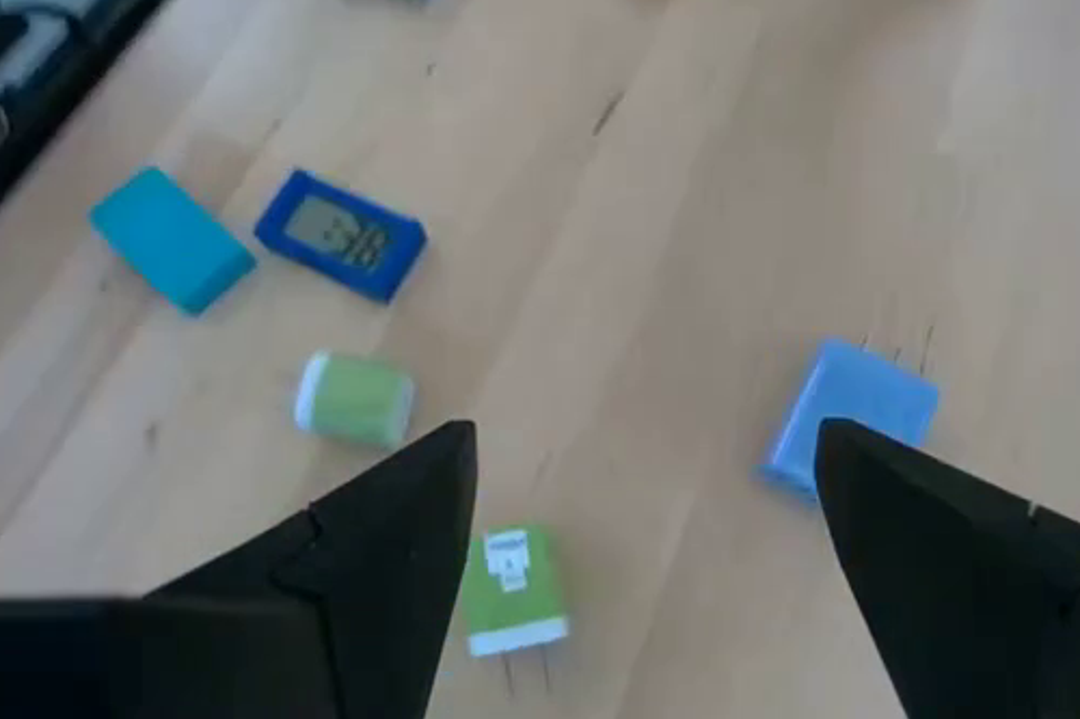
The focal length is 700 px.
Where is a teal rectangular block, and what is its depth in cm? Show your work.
Location: (171, 238)
Edge pixels: (119, 188), (223, 292)
Span in pixels = √((223 − 119)² + (292 − 188)²) = 147 px
Physical span ≈ 6.4 cm
Distance = focal length × physical span / span in pixels = 700 × 6.4 / 147 = 30.5 cm
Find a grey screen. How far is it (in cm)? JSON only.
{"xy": [344, 232], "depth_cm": 29.3}
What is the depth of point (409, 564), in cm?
7.7
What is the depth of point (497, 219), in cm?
31.0
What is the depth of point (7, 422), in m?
0.280
